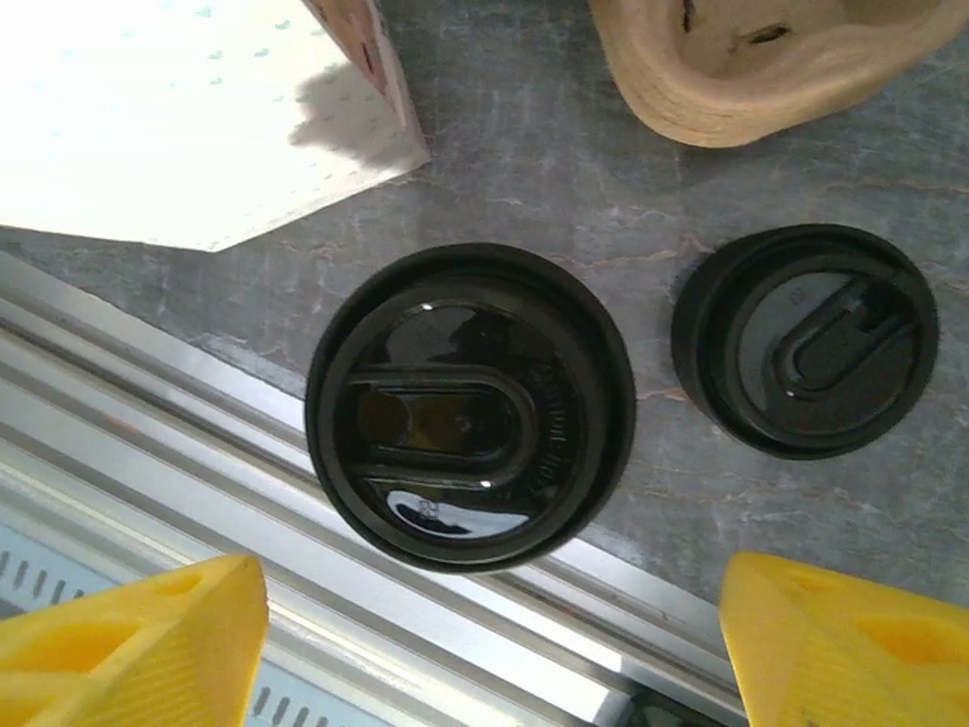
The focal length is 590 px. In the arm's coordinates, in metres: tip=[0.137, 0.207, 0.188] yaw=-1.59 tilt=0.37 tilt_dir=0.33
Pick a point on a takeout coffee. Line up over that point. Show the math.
Takeout coffee: pixel (470, 406)
Where the gripper would land: (521, 477)
Gap right in the picture ≈ -0.013 m
Gap up in the picture ≈ 0.017 m
Picture right, in the arm's axes = (cos(yaw), sin(yaw)) = (cos(-1.59), sin(-1.59)) = (-0.019, -1.000)
Picture up, in the arm's axes = (-sin(yaw), cos(yaw)) = (1.000, -0.019)
Move = gap right · picture right + gap up · picture up = -0.013 · (-0.019, -1.000) + 0.017 · (1.000, -0.019) = (0.017, 0.013) m
Goal = tip + move = (0.137, 0.207) + (0.017, 0.013) = (0.154, 0.220) m
Distance to move = √(0.017² + 0.013²) = 0.021 m
Lined up already (within 0.02 m)? 0.021 ≥ 0.02, so no
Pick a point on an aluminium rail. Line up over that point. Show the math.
Aluminium rail: pixel (302, 530)
Where the gripper would land: (521, 477)
Gap right in the picture ≈ -0.116 m
Gap up in the picture ≈ -0.069 m
Picture right, in the arm's axes = (cos(yaw), sin(yaw)) = (cos(-1.59), sin(-1.59)) = (-0.019, -1.000)
Picture up, in the arm's axes = (-sin(yaw), cos(yaw)) = (1.000, -0.019)
Move = gap right · picture right + gap up · picture up = -0.116 · (-0.019, -1.000) + (-0.069) · (1.000, -0.019) = (-0.067, 0.117) m
Goal = tip + move = (0.137, 0.207) + (-0.067, 0.117) = (0.070, 0.324) m
Distance to move = √((-0.067)² + 0.117²) = 0.135 m
Lined up already (within 0.02 m)? 0.135 ≥ 0.02, so no
